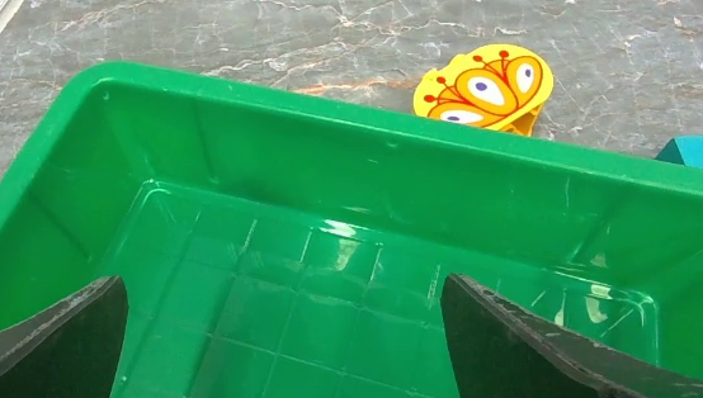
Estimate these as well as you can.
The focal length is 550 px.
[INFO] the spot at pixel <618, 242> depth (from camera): 0.201 metres
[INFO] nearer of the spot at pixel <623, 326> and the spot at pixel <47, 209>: the spot at pixel <47, 209>
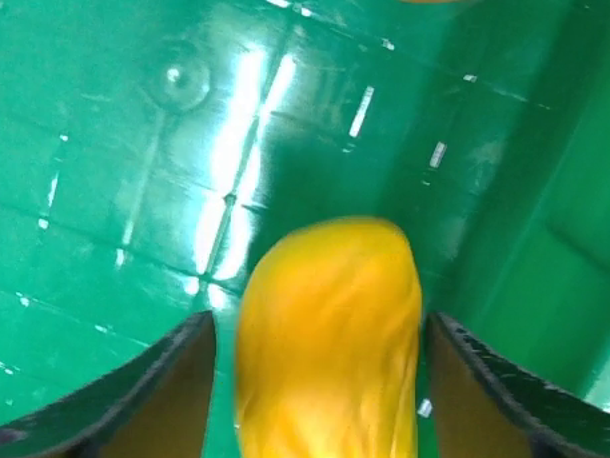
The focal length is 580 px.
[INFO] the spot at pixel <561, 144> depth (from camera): 0.152 metres
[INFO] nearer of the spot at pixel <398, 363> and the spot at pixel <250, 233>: the spot at pixel <398, 363>
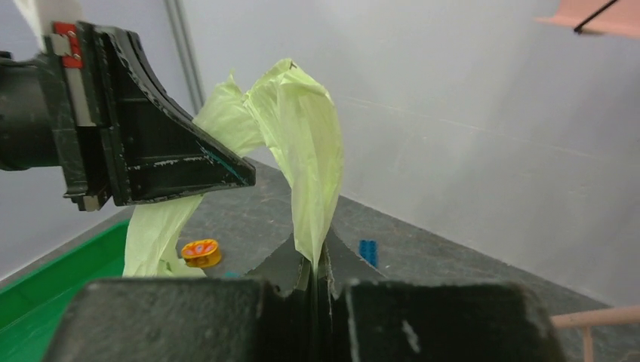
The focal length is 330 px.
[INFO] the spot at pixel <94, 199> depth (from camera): 0.173 metres
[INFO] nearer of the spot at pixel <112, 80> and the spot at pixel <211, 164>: the spot at pixel <112, 80>
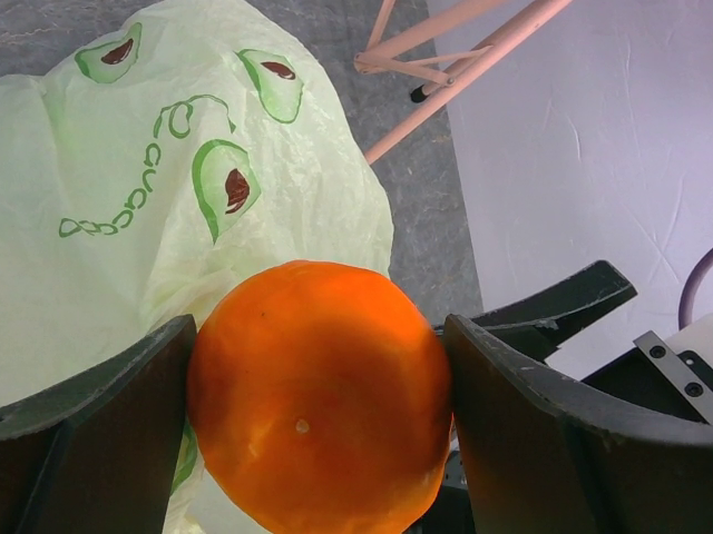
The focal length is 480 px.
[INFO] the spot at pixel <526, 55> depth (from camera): 0.722 metres
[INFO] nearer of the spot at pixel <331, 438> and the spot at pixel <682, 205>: the spot at pixel <331, 438>
